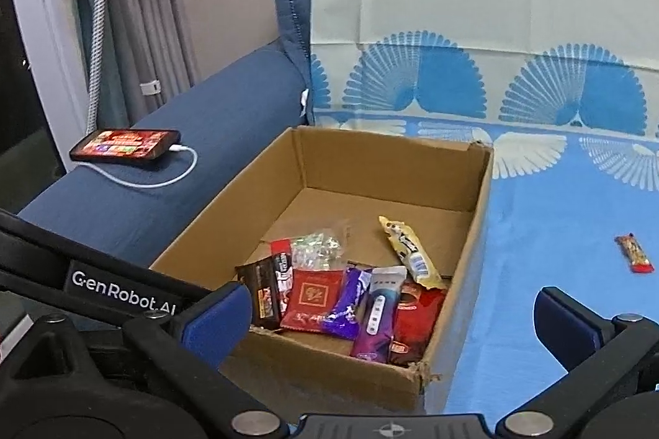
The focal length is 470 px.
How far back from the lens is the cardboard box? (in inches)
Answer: 26.3
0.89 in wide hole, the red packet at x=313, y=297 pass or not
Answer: no
